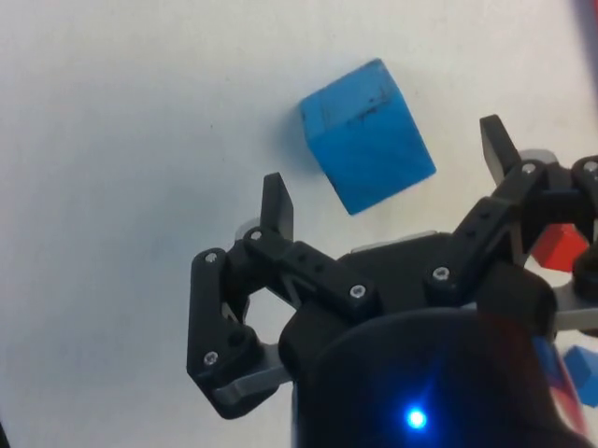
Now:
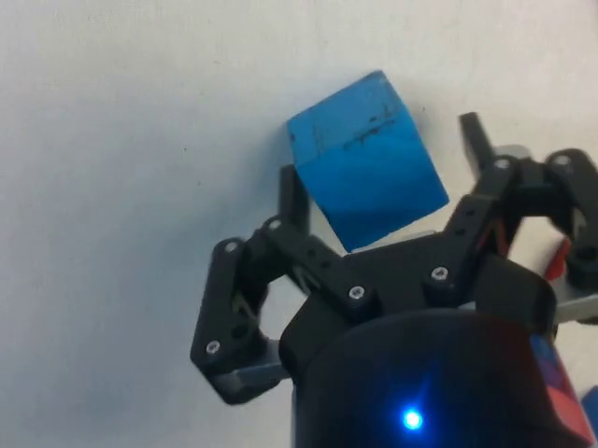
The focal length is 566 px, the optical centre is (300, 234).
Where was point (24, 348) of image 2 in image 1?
[69, 301]
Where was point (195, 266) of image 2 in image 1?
[219, 230]
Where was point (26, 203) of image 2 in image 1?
[76, 173]
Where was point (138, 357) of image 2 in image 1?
[168, 311]
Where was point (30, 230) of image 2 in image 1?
[78, 196]
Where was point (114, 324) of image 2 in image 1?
[147, 280]
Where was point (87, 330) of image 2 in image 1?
[124, 286]
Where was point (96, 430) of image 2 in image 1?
[129, 376]
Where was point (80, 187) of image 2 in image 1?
[122, 159]
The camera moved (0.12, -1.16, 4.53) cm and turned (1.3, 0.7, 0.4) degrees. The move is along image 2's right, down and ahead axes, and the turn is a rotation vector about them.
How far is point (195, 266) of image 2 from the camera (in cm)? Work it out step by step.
Same point in image 1: (219, 230)
Lens distortion: small
With the camera's turn undone = (219, 230) rotated by (-1.3, -0.7, -0.4) degrees = (212, 243)
Parallax in y = 243 - 266 = -23 px
Pixels from centre = 243 - 234 = 9 px
Depth = (focal length * move down - pixels from centre * move ahead) / parallax = (566 * (-1.16) - 9 * 4.53) / (-23) = (-656.56 - 40.77) / (-23) = -697.33 / (-23) = 30.3 cm
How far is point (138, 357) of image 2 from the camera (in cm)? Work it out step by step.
Same point in image 1: (168, 311)
Lens distortion: small
With the camera's turn undone = (168, 311) rotated by (-1.3, -0.7, -0.4) degrees = (161, 325)
Parallax in y = 325 - 357 = -32 px
Pixels from centre = 325 - 234 = 91 px
Depth = (focal length * move down - pixels from centre * move ahead) / parallax = (566 * (-1.16) - 91 * 4.53) / (-32) = (-656.56 - 412.23) / (-32) = -1068.79 / (-32) = 33.4 cm
